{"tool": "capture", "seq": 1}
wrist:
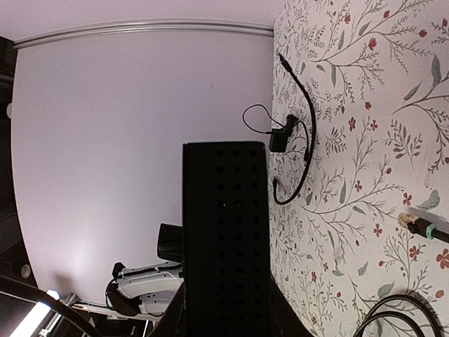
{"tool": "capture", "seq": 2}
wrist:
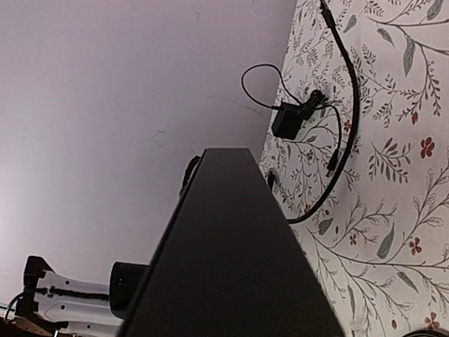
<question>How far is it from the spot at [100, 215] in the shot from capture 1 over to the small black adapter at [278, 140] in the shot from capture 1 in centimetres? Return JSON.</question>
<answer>{"answer_cm": 61.5}</answer>
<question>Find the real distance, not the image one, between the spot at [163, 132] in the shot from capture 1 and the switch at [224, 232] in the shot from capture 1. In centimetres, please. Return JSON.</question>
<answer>{"answer_cm": 66.6}</answer>
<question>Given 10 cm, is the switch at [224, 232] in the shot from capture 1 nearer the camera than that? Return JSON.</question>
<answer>{"answer": true}</answer>
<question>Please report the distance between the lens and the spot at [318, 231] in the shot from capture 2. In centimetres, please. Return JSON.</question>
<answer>{"answer_cm": 37.6}</answer>
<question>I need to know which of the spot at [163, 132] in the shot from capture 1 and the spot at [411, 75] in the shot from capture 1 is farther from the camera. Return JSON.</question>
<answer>{"answer": "spot at [163, 132] in the shot from capture 1"}</answer>
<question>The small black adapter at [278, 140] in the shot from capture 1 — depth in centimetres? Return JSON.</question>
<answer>{"answer_cm": 52.6}</answer>
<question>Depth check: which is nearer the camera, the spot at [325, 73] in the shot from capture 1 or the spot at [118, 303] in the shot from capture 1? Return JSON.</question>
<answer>{"answer": "spot at [325, 73] in the shot from capture 1"}</answer>
